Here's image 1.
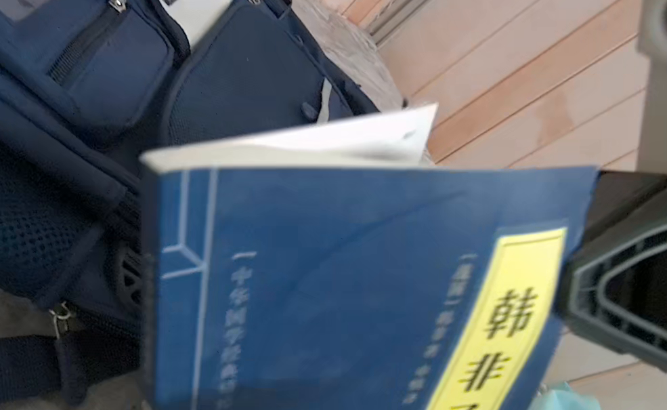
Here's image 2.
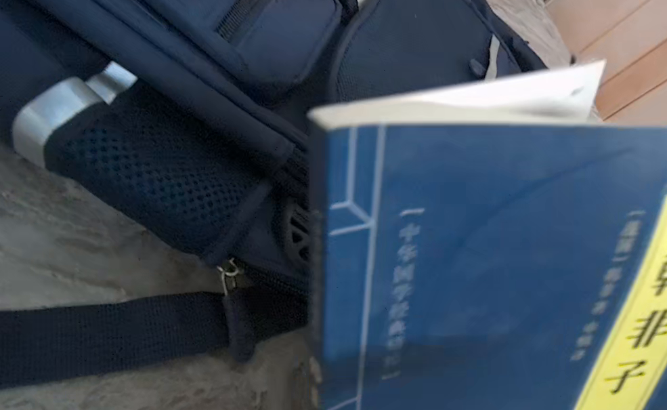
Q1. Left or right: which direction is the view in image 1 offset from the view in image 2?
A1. right

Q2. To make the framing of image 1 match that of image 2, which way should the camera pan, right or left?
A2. left

